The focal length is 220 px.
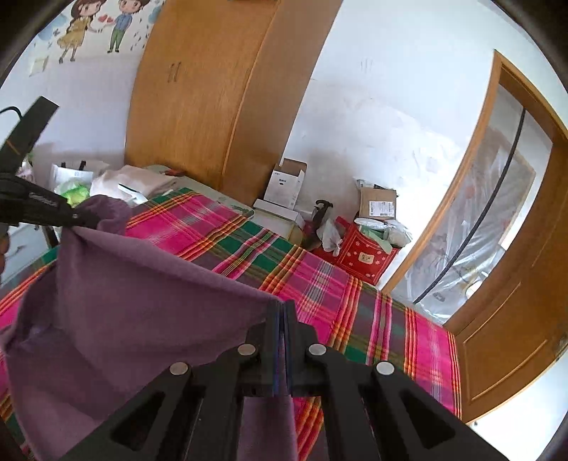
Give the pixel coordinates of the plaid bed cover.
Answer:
(320, 284)

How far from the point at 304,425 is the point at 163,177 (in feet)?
2.67

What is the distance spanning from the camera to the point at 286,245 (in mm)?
442

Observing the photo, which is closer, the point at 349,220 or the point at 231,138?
the point at 231,138

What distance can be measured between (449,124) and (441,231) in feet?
2.52

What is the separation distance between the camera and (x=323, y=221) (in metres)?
1.29

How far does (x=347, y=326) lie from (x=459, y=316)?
1739 mm

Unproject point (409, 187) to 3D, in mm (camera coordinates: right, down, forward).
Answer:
(692, -340, 1013)

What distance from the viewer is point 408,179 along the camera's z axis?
1.00 meters

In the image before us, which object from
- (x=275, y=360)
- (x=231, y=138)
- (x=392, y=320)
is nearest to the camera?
(x=275, y=360)

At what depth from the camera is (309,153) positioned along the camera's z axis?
1.18 m

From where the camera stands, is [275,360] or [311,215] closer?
[275,360]

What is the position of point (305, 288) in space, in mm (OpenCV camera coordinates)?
(38, 64, 357)

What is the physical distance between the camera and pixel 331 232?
1.19 metres

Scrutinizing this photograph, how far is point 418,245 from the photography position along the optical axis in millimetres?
1115

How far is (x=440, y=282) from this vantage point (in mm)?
1397

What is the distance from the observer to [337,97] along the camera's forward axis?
954 millimetres

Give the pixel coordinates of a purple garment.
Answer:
[117,319]

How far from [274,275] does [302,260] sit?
0.263ft

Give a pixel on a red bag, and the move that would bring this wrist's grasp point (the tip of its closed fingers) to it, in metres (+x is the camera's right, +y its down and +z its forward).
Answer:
(366, 255), offset (0.402, -0.005, 0.866)
